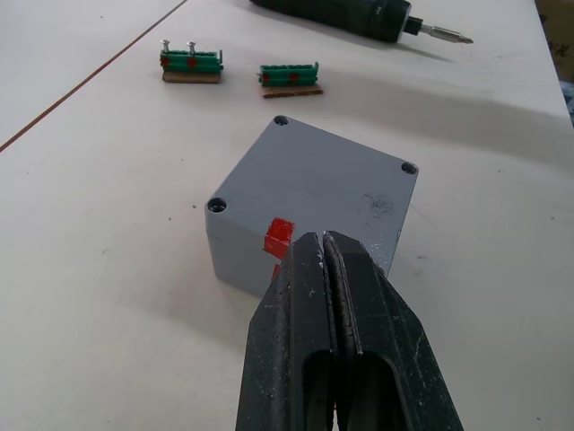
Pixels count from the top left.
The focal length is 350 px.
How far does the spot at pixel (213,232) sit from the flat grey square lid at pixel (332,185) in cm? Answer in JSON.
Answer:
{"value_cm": 5.5}
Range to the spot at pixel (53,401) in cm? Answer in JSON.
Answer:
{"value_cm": 14.5}
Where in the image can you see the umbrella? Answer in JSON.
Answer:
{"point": null}
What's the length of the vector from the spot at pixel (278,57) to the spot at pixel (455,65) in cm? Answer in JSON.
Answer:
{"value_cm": 17.9}
